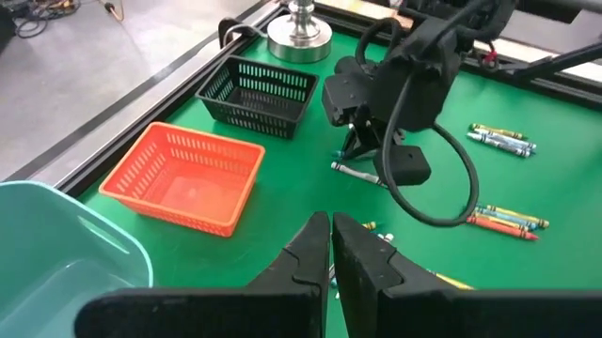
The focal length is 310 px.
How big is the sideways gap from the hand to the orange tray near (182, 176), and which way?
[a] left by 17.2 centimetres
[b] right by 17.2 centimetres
a
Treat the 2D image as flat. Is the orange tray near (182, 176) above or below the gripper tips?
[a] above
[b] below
a
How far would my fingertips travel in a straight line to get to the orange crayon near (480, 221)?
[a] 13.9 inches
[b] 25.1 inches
a
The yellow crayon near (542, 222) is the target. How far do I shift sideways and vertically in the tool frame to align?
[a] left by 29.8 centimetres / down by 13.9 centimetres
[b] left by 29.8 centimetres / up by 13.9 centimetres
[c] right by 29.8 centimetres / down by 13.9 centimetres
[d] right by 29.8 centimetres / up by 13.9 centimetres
c
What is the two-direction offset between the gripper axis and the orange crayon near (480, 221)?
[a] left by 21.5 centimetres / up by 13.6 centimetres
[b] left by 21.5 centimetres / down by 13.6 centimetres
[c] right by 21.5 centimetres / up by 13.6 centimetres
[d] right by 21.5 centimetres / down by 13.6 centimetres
d
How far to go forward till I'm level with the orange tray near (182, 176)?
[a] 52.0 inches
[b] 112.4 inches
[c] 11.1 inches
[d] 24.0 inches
c
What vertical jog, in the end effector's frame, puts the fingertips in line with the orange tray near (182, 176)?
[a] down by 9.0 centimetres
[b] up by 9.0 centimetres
a
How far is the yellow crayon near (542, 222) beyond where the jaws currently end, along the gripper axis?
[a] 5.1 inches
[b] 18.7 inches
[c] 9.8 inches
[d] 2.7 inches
c
